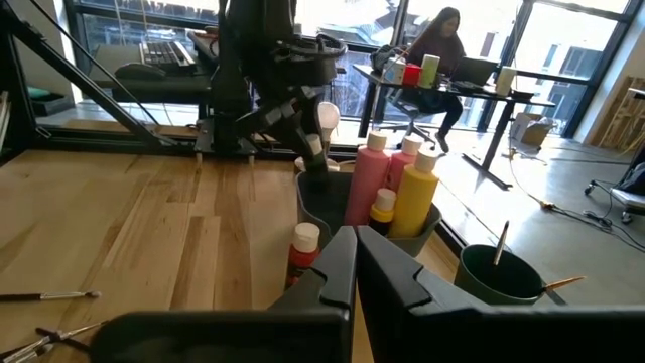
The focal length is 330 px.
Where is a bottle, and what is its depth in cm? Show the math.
Position in the image: (373, 160)
Endpoints: (353, 176), (382, 182)
Span in the image = √((382 - 353)² + (182 - 176)²) = 30 px
Actual span ≈ 4.5 cm
Distance = focal length × actual span / span in the image = 330 × 4.5 / 30 = 49.5 cm
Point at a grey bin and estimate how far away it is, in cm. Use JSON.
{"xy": [320, 206], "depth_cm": 55.7}
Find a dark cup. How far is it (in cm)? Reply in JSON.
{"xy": [505, 283], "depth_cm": 35.9}
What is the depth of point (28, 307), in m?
0.33
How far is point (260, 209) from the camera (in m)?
0.56
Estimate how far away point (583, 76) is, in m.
4.27
